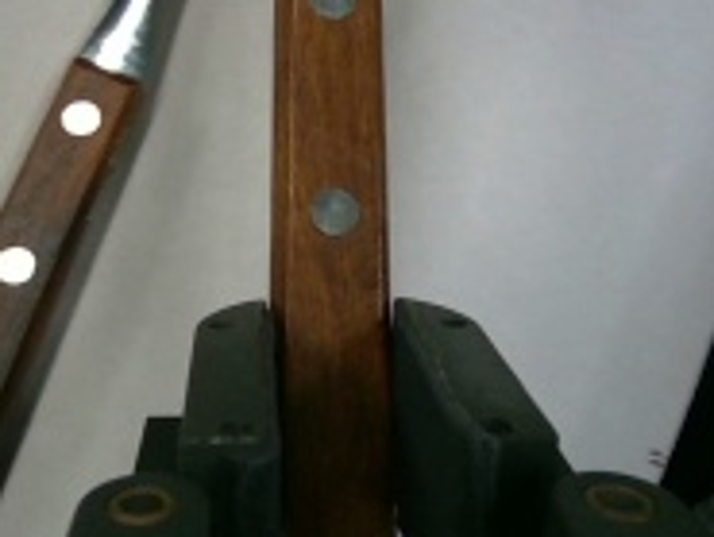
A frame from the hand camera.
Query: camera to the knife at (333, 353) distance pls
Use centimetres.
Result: 8.6 cm
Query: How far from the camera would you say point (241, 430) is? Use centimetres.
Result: 7.0 cm
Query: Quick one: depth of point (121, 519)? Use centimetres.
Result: 6.2 cm
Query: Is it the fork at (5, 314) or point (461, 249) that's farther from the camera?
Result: Point (461, 249)
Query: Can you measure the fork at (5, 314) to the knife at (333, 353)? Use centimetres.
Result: 6.8 cm
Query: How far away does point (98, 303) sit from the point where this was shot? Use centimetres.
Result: 14.1 cm
